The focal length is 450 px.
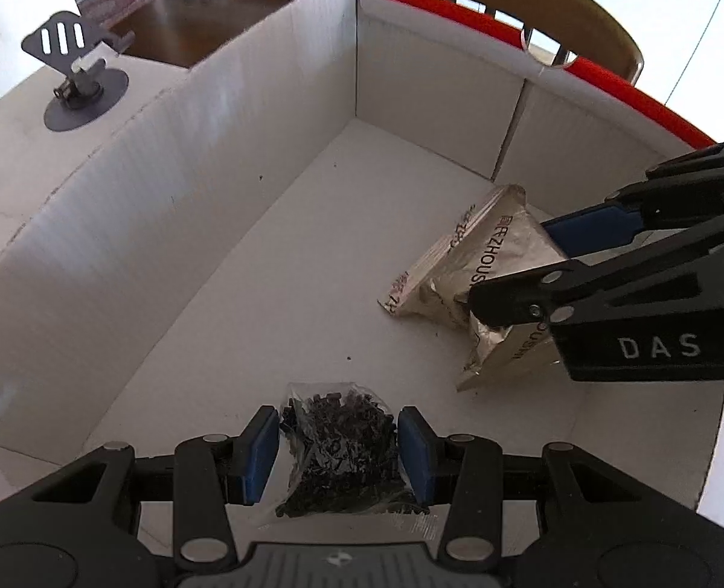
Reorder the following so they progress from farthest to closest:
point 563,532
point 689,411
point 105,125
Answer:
1. point 105,125
2. point 689,411
3. point 563,532

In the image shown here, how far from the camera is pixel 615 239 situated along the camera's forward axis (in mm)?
163

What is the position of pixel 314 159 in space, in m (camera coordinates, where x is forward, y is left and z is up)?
(0.269, 0.029, 0.083)

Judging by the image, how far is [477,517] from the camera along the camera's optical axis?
0.224 ft

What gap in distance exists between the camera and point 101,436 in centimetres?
18.8

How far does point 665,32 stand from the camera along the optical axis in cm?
111.0

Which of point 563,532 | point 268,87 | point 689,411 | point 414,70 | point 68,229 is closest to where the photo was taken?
point 563,532

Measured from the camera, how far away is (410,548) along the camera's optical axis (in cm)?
5.9

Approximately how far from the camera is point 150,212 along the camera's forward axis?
172 mm

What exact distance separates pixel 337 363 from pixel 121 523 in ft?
0.489

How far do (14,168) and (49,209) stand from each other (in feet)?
0.793

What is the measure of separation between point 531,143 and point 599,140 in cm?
4.0

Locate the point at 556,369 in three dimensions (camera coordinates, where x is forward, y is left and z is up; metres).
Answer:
(0.213, -0.099, -0.038)

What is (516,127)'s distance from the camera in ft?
0.731

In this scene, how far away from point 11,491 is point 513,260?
202 millimetres

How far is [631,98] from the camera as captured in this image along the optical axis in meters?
0.168

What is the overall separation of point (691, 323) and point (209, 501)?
0.096 metres

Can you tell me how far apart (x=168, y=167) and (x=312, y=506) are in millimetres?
141

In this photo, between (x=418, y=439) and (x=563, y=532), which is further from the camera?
(x=418, y=439)

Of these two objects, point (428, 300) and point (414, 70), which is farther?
point (414, 70)

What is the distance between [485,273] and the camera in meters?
0.184

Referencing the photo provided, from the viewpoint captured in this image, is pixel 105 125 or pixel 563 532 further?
pixel 105 125

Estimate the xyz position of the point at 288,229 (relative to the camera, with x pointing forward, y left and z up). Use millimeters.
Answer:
(245, 40, 35)
